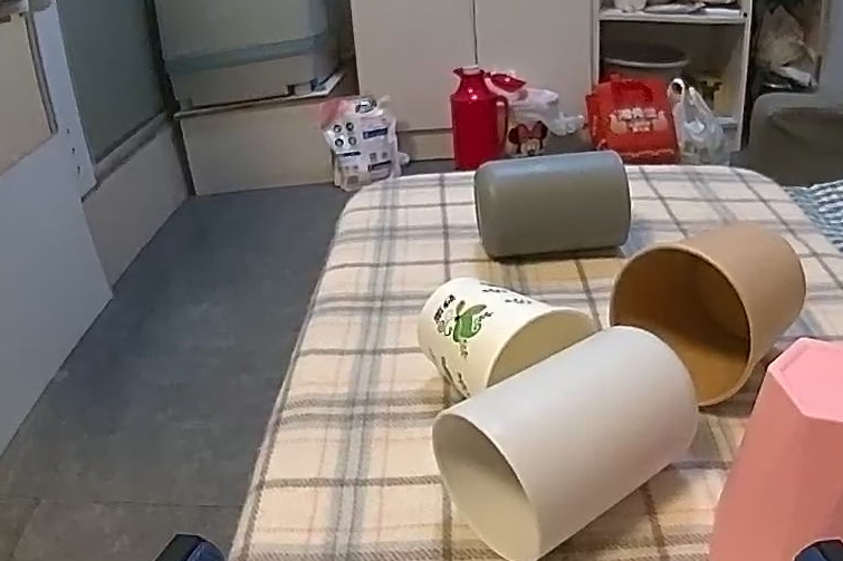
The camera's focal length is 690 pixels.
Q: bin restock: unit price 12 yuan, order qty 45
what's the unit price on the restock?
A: 12 yuan
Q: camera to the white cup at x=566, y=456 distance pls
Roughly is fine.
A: Around 26 centimetres.
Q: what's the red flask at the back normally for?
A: It's normally used to keep water or other drinks hot.
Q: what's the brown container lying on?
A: It's lying on a plaid cloth.
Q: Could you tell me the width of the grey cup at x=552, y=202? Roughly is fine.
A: About 7 centimetres across.
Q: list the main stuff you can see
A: There are several cup-like containers on a checked cloth, with a red flask, some bags, cabinets and shelves behind.
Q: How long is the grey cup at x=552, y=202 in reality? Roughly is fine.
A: It's about 11 centimetres long.
